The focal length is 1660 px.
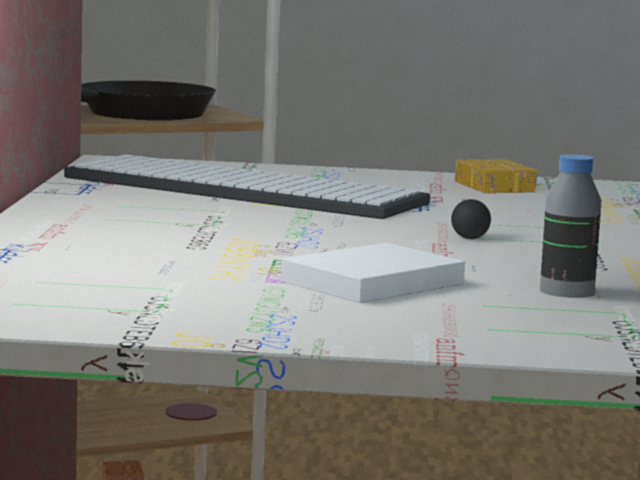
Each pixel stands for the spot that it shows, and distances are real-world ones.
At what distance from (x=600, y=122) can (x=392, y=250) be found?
3729 millimetres

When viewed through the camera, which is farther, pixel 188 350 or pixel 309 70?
pixel 309 70

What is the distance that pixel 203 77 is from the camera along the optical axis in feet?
18.40

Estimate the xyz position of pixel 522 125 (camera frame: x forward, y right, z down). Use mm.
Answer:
(5277, 643, -364)

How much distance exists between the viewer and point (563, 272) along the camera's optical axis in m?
1.50

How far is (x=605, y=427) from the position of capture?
4048mm

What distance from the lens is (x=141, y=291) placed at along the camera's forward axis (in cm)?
146.1

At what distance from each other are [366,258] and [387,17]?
12.807 feet

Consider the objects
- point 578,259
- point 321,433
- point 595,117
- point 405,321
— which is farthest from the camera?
point 595,117

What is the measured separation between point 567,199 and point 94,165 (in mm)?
745

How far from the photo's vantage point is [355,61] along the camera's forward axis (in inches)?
213.48

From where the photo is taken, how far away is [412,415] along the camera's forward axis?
4.08 meters

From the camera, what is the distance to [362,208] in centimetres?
186.0

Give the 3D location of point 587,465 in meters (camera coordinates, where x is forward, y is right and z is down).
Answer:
(3.758, 0.605, 0.510)

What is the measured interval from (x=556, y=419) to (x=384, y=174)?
2.05 m

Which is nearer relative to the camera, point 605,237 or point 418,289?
point 418,289

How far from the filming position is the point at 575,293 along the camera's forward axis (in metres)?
1.50
